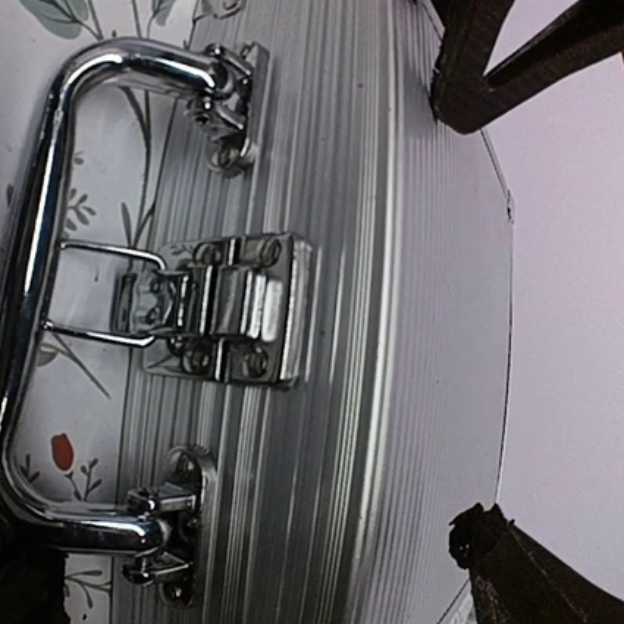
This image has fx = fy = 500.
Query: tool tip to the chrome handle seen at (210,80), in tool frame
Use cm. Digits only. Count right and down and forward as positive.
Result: -1.1, -8.6, +4.2
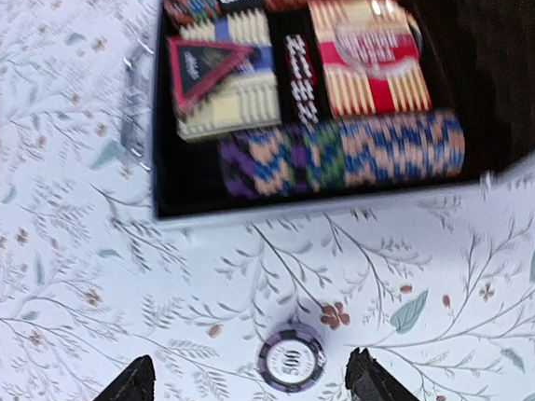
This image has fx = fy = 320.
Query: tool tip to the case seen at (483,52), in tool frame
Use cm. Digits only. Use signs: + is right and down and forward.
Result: +13.8, -11.3, +9.9
